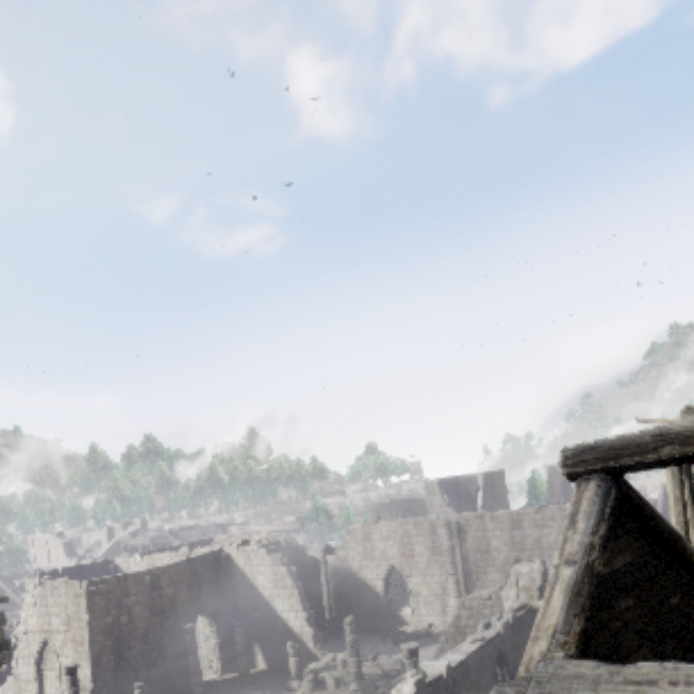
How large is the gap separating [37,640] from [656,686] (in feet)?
117

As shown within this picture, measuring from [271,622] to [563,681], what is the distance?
1404 inches

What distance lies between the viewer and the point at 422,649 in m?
38.3

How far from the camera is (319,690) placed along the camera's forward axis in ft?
107

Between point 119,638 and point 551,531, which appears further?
point 551,531

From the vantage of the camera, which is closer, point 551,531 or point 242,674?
point 242,674

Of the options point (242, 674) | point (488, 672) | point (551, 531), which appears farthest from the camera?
point (551, 531)

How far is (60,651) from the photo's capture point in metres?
32.6

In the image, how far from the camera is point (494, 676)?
22.2 metres

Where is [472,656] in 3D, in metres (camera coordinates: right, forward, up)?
(3.62, 20.19, -9.12)

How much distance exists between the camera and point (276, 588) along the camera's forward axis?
38.3 meters

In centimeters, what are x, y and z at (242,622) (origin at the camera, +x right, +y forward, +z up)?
(-601, 3934, -1599)

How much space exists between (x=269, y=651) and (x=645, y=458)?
1382 inches

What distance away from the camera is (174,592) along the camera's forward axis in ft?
120

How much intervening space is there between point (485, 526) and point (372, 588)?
905cm

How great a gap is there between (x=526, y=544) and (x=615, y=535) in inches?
1386

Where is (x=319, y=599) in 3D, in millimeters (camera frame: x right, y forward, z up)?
(-1882, 47020, -17388)

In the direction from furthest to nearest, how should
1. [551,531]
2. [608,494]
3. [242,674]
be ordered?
[551,531], [242,674], [608,494]

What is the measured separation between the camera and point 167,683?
113ft

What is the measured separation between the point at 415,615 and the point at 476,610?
13008 millimetres

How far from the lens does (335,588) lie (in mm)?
47395

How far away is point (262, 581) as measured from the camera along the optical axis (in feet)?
127
